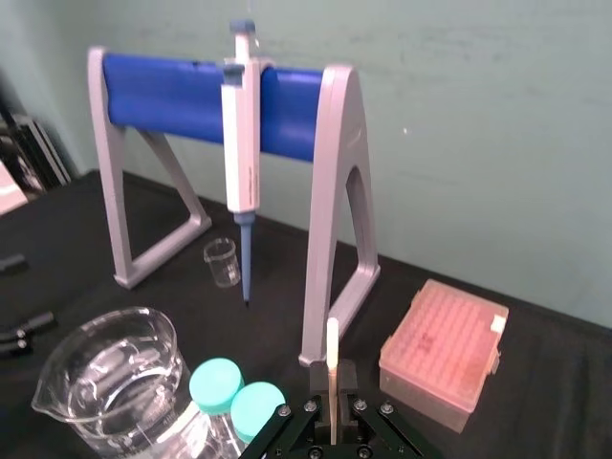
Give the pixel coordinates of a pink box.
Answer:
(445, 349)
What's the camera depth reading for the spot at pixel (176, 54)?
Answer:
Maybe 0.885 m.
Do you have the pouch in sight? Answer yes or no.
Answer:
no
